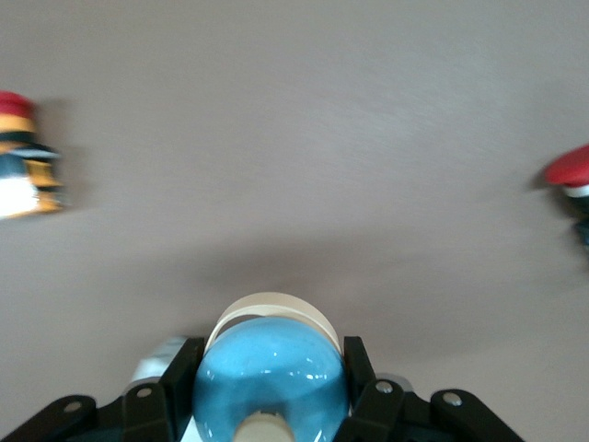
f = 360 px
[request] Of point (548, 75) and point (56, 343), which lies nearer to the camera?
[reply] Point (548, 75).
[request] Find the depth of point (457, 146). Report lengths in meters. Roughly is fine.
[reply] 0.22 metres.
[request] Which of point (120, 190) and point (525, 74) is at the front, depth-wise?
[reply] Point (525, 74).
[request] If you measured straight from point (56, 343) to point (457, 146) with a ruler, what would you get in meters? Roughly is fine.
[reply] 0.31 metres.
